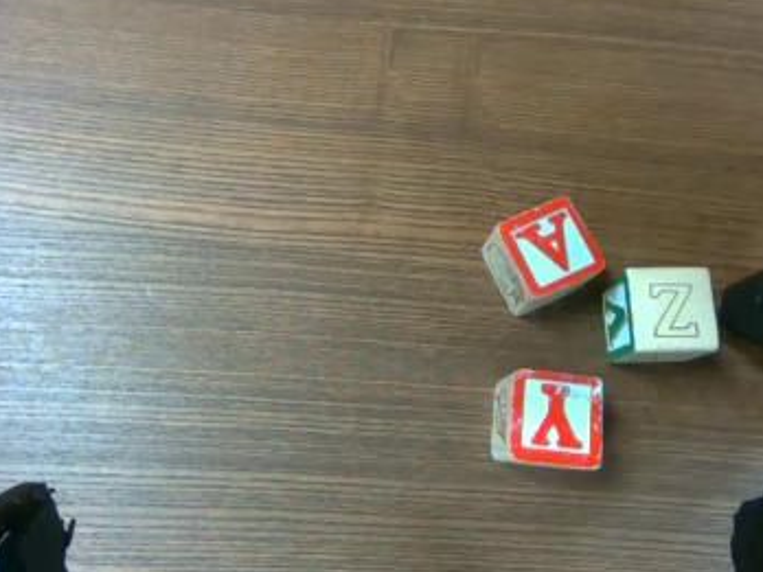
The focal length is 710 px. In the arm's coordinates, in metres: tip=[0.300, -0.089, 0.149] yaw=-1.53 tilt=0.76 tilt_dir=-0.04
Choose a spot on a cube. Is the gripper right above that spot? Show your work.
Cube: at (547, 424)
Where the gripper would land: (376, 502)
Offset right in the picture ≈ 0.053 m
Offset up in the picture ≈ 0.024 m
Picture right, in the arm's axes = (cos(yaw), sin(yaw)) = (cos(-1.53), sin(-1.53)) = (0.041, -0.999)
Picture up, in the arm's axes = (-sin(yaw), cos(yaw)) = (0.999, 0.041)
Move = offset right × picture right + offset up × picture up = 0.053 × (0.041, -0.999) + 0.024 × (0.999, 0.041) = (0.026, -0.052) m
Goal = tip + move = (0.300, -0.089) + (0.026, -0.052) = (0.326, -0.141) m
Length of the move = √(0.026² + (-0.052)²) = 0.058 m
Lined up (within 0.02 m)? 0.058 ≥ 0.02, so no
